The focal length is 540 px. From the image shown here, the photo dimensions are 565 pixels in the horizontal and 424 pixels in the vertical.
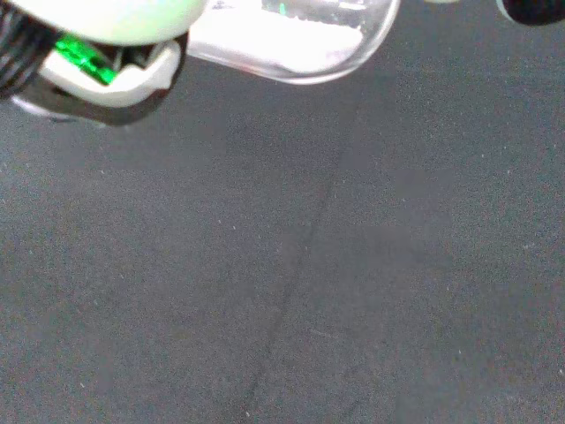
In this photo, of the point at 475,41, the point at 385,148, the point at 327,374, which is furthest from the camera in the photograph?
the point at 475,41

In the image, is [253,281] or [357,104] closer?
[253,281]

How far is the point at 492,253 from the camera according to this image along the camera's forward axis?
29.6 cm

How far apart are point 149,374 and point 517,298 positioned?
0.589 feet

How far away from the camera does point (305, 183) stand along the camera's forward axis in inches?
14.03

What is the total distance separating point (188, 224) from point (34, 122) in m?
0.201

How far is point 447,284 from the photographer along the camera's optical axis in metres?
0.277

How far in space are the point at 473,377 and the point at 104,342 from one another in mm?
167

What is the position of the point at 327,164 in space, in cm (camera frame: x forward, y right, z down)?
(37.5, 2.9, -3.4)

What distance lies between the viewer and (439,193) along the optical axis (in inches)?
13.50

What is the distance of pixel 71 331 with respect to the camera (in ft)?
0.853

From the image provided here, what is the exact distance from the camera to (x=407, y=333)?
0.253 m

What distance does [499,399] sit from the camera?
0.224 meters

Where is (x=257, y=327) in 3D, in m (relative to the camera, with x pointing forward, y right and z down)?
(0.259, -0.013, 0.055)

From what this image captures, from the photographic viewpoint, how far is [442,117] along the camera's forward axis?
42.6 centimetres

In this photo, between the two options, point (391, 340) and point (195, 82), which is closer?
point (391, 340)

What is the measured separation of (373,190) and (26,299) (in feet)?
0.689

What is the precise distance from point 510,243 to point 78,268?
0.782 feet

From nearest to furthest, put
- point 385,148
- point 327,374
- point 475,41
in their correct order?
point 327,374
point 385,148
point 475,41

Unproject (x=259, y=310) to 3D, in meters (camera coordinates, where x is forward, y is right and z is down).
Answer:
(0.267, -0.012, 0.048)

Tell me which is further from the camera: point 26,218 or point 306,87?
point 306,87

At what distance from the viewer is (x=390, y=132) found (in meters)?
0.409

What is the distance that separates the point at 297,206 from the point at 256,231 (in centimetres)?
3.5
